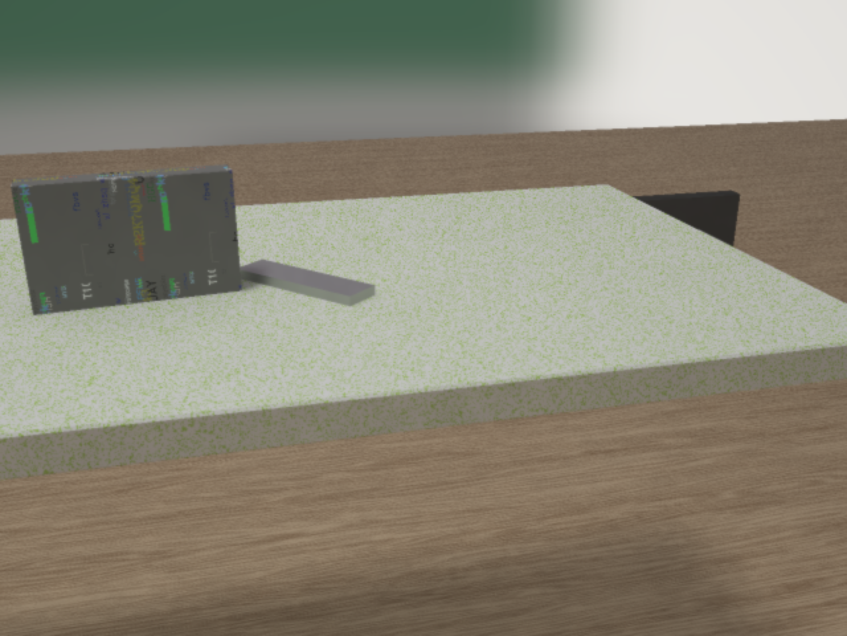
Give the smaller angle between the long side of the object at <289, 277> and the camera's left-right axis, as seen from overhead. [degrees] 34
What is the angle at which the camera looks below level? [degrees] 21
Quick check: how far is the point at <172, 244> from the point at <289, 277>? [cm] 10
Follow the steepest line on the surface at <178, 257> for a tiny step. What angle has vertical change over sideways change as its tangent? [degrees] 90
